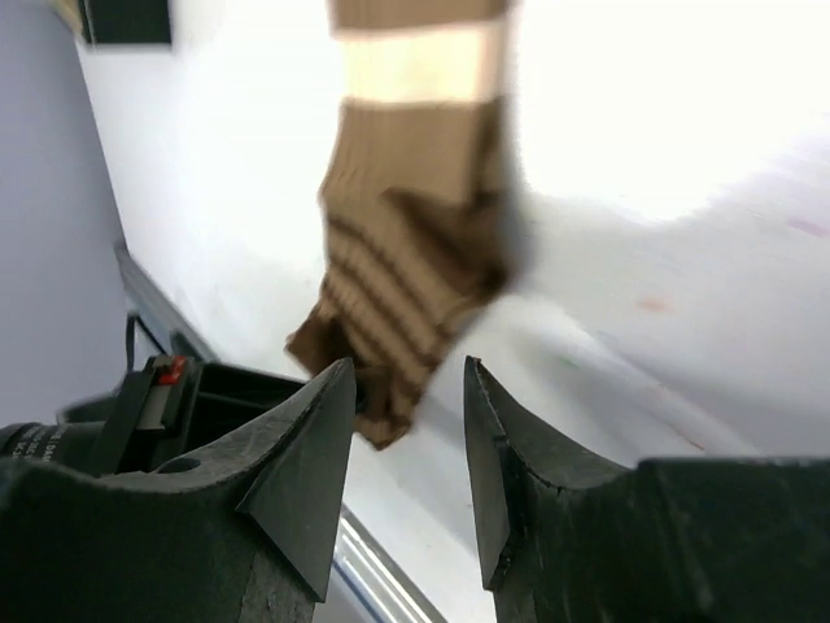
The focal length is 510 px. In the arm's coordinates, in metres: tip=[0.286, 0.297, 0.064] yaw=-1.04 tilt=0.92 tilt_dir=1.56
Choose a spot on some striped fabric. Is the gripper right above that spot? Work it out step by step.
Striped fabric: at (410, 194)
Going straight down, the gripper lands at: (521, 318)
Error right in the image ~ -0.049 m
Error up in the image ~ 0.037 m
Image right, in the arm's axes = (cos(yaw), sin(yaw)) = (cos(-1.04), sin(-1.04)) = (0.506, -0.862)
Image up, in the arm's axes = (-sin(yaw), cos(yaw)) = (0.862, 0.506)
Move = error right * image right + error up * image up = -0.049 * (0.506, -0.862) + 0.037 * (0.862, 0.506) = (0.007, 0.061) m
Target = tip + move = (0.286, 0.297) + (0.007, 0.061) = (0.293, 0.358) m
Distance to move = sqrt(0.007**2 + 0.061**2) = 0.061 m
Lined up (within 0.02 m)? 0.061 >= 0.02, so no
